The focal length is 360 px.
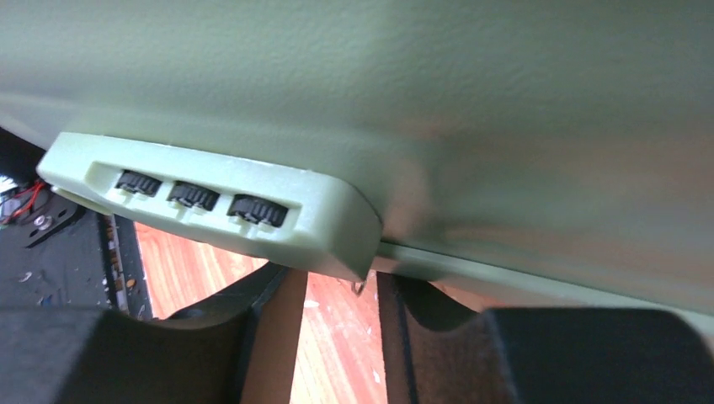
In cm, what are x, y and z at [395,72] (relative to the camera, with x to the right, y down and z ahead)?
(0.5, -1.6, 4.5)

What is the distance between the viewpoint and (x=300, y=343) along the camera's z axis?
235 mm

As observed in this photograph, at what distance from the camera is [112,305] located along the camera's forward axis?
0.989 ft

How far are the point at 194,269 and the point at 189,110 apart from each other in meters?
0.25

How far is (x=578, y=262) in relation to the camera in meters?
0.07

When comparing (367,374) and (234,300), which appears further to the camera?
(367,374)

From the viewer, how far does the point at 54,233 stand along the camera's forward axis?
35.6 cm

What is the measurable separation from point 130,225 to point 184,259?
0.278 ft

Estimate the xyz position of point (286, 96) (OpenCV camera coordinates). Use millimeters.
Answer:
(-10, -16, 55)

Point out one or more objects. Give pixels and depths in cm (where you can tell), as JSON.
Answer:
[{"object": "small ring", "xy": [359, 288]}, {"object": "lock", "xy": [210, 202], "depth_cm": 7.3}]

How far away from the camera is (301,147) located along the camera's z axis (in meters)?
0.06

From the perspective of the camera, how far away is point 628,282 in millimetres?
73

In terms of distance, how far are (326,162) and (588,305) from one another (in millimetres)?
66

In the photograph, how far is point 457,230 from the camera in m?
0.07

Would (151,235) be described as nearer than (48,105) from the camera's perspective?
No

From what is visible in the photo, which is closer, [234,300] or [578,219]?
[578,219]

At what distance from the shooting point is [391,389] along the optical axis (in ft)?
0.31
